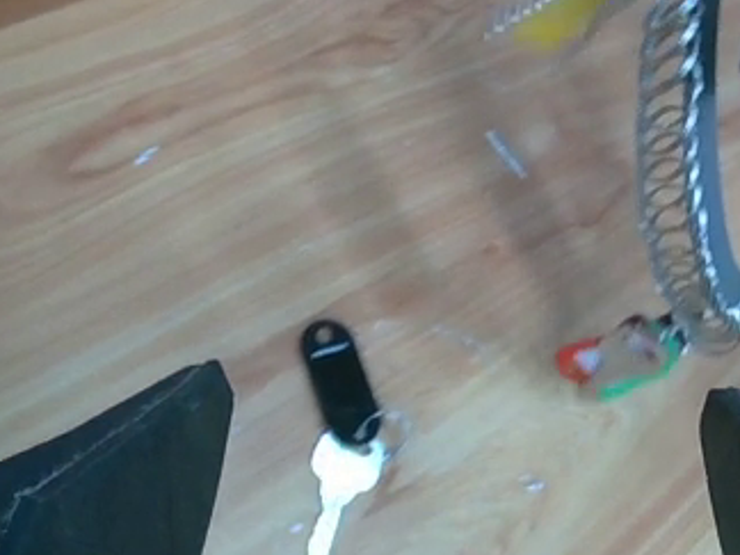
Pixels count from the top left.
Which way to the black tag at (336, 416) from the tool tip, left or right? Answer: left
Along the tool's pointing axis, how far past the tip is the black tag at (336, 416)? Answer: 9 centimeters
